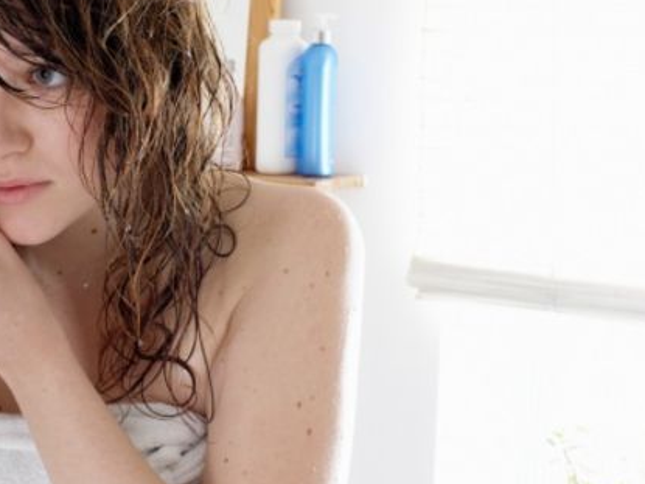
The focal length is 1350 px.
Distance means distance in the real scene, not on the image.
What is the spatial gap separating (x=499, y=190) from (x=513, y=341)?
1.02ft

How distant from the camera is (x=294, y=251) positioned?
1145 mm

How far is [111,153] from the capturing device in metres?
1.05

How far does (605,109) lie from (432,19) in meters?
0.30

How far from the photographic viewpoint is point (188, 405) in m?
1.17

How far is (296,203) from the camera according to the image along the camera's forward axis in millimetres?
1184

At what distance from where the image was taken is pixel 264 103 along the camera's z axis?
7.03 ft

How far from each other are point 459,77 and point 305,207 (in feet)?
3.31

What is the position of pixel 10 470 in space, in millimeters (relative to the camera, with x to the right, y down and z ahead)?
(-259, 191, 1106)

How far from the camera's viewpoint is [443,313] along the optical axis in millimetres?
2192

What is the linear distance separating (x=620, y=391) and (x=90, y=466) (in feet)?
4.72

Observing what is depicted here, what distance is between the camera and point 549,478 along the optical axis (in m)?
2.32

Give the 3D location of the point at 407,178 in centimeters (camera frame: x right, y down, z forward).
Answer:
(13, -10, 220)

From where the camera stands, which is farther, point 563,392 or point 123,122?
point 563,392

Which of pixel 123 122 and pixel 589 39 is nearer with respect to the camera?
pixel 123 122

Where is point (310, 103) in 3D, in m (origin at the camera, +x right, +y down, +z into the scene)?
(-0.02, -0.22, 2.12)

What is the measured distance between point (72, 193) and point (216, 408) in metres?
0.22

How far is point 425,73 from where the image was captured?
215cm

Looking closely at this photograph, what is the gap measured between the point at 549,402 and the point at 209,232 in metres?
1.25

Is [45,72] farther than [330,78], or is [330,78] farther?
[330,78]

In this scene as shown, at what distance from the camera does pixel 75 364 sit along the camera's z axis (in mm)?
1022
